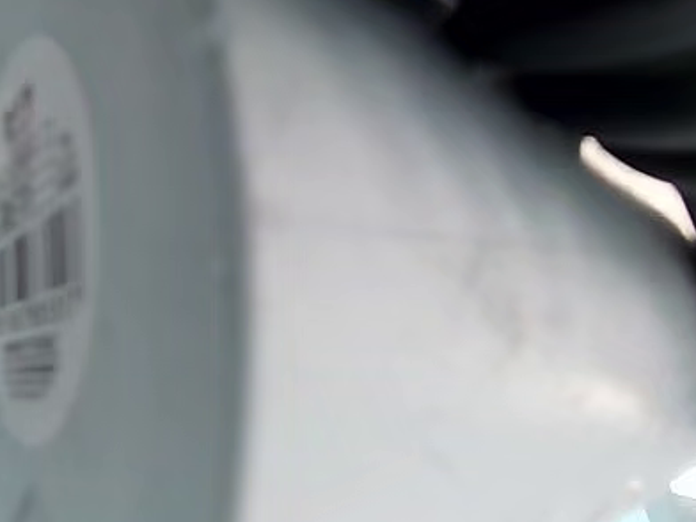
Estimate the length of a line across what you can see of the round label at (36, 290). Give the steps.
Actual span ≈ 4.9 cm
Opposite edges: (33, 444), (42, 38)
Apparent span = √((42 − 33)² + (444 − 38)²) = 406 px
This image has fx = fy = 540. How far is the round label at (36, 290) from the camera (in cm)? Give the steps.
Depth = focal length × actual span / apparent span = 540 × 4.9 / 406 = 6.5 cm
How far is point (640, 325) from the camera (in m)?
0.069
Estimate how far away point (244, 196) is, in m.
0.045
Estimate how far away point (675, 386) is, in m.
0.074
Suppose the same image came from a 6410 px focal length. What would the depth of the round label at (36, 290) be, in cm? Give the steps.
Depth = focal length × actual span / apparent span = 6410 × 4.9 / 406 = 77.4 cm
